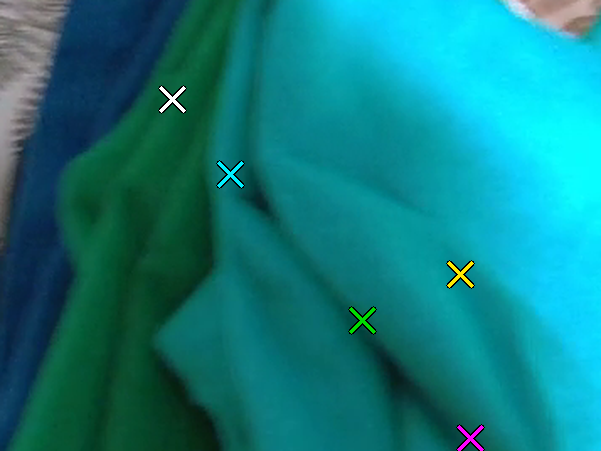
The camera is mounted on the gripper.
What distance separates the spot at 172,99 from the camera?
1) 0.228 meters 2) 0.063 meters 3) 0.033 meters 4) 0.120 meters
4)

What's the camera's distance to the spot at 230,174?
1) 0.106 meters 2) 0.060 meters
1)

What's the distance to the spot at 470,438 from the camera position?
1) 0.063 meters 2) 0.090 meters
2)

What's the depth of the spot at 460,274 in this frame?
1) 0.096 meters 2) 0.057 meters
1)

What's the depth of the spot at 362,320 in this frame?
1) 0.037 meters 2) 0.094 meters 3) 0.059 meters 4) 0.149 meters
2)

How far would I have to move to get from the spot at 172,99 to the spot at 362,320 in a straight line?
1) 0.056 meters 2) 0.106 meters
1)

